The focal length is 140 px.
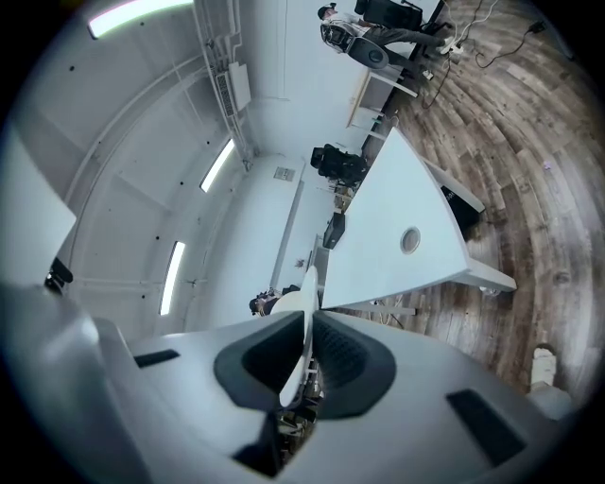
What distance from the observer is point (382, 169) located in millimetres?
499

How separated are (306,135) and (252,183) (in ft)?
6.576

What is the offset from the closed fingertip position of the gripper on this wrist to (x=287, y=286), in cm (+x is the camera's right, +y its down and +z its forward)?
(-43.2, 100.6, 313.7)

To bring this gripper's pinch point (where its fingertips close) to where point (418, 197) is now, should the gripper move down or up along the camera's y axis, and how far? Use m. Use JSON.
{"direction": "up", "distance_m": 0.160}

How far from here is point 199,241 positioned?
2888mm

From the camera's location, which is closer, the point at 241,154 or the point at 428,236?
the point at 428,236

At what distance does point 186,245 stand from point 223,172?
6.535ft

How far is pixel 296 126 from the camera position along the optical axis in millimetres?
3062

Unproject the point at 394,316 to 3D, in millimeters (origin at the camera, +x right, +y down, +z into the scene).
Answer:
(826, 698, 1126)

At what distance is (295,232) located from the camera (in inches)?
142.36

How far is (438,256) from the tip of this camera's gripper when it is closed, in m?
0.263

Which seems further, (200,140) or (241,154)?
(241,154)

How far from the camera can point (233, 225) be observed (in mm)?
3428

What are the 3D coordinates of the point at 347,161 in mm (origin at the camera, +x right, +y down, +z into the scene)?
(678, -1344, 2141)

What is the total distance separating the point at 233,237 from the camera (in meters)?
3.351

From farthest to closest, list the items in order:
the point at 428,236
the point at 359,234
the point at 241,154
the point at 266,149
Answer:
1. the point at 266,149
2. the point at 241,154
3. the point at 359,234
4. the point at 428,236

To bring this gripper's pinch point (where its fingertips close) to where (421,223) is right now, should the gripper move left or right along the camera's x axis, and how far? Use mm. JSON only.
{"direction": "right", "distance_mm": 257}

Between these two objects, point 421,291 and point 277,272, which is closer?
point 421,291

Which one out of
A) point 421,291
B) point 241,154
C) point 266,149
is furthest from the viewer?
point 266,149

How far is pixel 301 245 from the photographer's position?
3539 millimetres

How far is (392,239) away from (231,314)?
3677mm

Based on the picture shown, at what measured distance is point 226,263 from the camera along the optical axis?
10.437 ft

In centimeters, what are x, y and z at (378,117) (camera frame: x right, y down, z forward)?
(156.1, -269.6, 231.3)

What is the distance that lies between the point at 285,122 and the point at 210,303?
4880 mm

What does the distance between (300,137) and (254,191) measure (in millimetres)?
1955

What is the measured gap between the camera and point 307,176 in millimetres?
4100

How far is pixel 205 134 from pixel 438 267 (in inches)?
151.40
